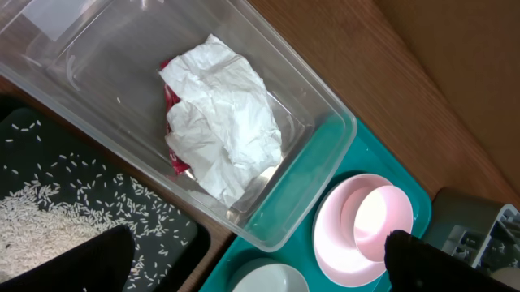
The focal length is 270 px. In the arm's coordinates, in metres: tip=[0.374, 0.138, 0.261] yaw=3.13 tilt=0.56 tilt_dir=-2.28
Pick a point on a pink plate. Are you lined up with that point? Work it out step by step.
Pink plate: at (349, 270)
Where the gripper would land: (188, 169)
Gap right in the image ≈ 0.266 m
Gap up in the image ≈ -0.186 m
Image right, in the arm's axes = (cos(yaw), sin(yaw)) = (cos(3.13), sin(3.13)) = (-1.000, 0.012)
Image up, in the arm's axes = (-sin(yaw), cos(yaw)) = (-0.012, -1.000)
Move = gap right × image right + gap up × image up = 0.266 × (-1.000, 0.012) + (-0.186) × (-0.012, -1.000) = (-0.264, 0.189) m
Goal = tip + move = (0.374, 0.138) + (-0.264, 0.189) = (0.110, 0.327) m
Length of the move = √((-0.264)² + 0.189²) = 0.325 m
Lined up (within 0.02 m)? 0.325 ≥ 0.02, so no
